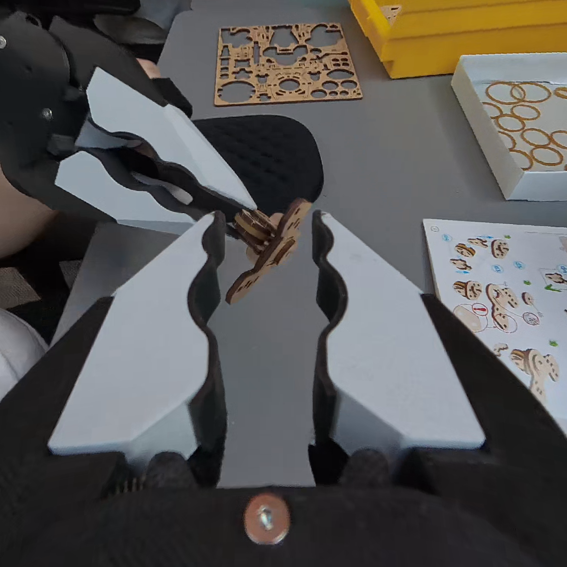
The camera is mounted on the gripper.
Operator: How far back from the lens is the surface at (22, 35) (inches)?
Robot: 7.0
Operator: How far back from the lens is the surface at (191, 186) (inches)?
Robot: 9.7
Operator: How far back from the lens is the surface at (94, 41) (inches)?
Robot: 6.9
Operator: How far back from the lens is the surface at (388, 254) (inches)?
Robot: 12.3
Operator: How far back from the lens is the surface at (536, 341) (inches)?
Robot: 10.3
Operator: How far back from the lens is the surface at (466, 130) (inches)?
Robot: 15.4
